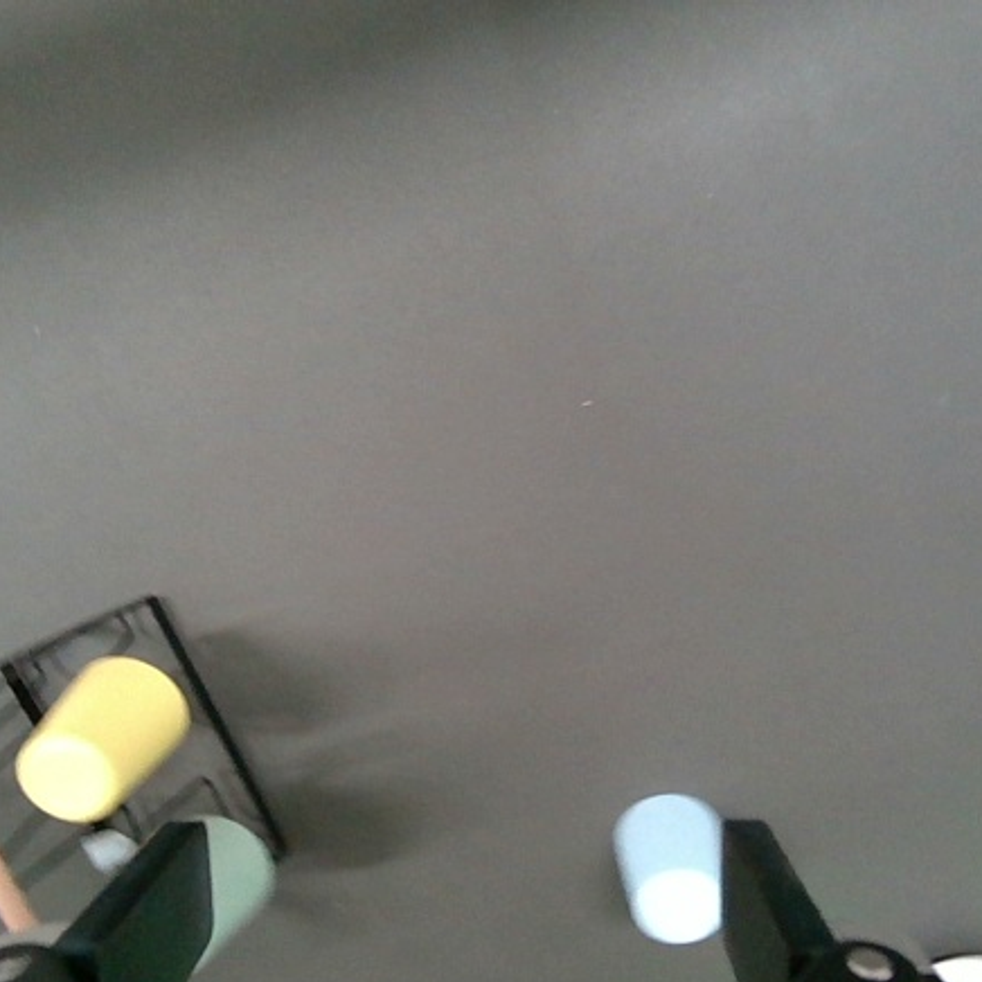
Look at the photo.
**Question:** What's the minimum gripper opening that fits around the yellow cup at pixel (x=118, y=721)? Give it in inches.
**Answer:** 2.8in.

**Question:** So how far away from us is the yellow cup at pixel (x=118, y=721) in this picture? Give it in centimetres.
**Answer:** 53.3cm.

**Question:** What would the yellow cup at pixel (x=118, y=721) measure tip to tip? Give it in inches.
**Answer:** 4.6in.

